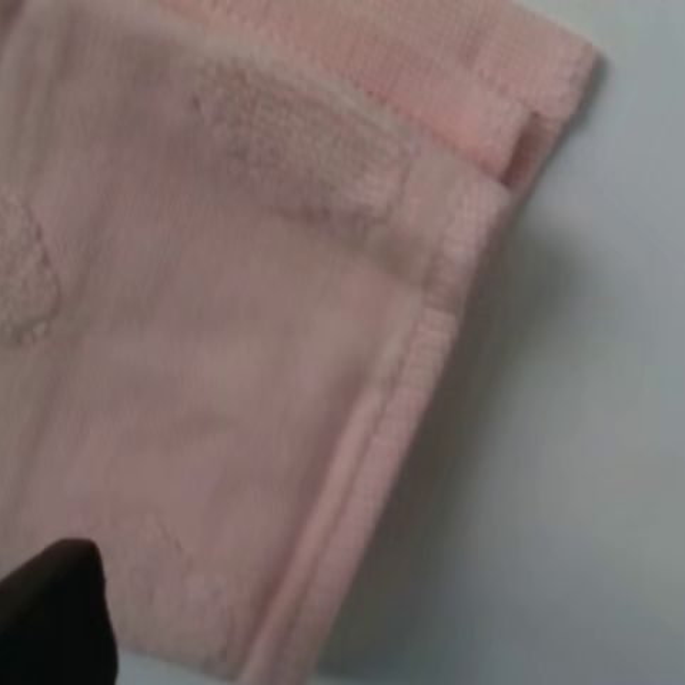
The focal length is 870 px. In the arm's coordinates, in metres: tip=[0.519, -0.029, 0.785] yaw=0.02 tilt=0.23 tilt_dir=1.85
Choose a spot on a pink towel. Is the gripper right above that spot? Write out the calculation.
Pink towel: at (147, 200)
Spot straight below the gripper: (431, 446)
Offset right in the image ≈ -0.050 m
Offset up in the image ≈ 0.049 m
Image right, in the arm's axes = (cos(yaw), sin(yaw)) = (cos(0.02), sin(0.02)) = (1.000, 0.020)
Image up, in the arm's axes = (-sin(yaw), cos(yaw)) = (-0.020, 1.000)
Move = offset right · image right + offset up · image up = -0.050 · (1.000, 0.020) + 0.049 · (-0.020, 1.000) = (-0.051, 0.048) m
Goal = tip + move = (0.519, -0.029) + (-0.051, 0.048) = (0.468, 0.019) m
Length of the move = √((-0.051)² + 0.048²) = 0.070 m
Lined up (within 0.02 m)? 0.070 ≥ 0.02, so no
